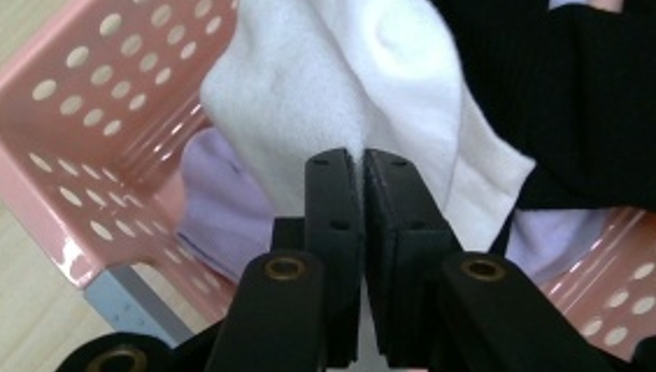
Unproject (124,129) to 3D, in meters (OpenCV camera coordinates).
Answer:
(-0.088, -0.024, 0.216)

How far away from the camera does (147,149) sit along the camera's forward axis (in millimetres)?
228

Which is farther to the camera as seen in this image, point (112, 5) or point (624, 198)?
point (624, 198)

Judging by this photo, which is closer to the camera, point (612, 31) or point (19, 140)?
point (19, 140)

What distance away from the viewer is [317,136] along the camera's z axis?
12.8 centimetres

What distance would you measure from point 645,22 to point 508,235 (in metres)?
0.105

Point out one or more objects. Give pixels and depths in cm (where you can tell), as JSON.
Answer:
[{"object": "pink basket", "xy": [63, 110], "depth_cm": 17.7}, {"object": "black sock", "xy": [629, 77], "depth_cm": 20.3}, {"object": "white sock", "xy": [340, 66]}]

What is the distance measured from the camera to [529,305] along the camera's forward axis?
68mm

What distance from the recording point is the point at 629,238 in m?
0.219

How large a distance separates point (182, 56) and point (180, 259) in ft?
0.283

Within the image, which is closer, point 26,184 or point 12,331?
point 26,184

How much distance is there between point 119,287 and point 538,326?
11.6 cm

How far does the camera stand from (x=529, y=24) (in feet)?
0.681

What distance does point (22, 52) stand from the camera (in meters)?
0.152

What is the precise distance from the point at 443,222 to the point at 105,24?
5.30 inches

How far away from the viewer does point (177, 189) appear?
0.745 feet

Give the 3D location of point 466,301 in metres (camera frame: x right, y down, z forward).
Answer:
(0.019, 0.016, 0.069)

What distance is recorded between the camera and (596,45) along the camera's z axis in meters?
0.207
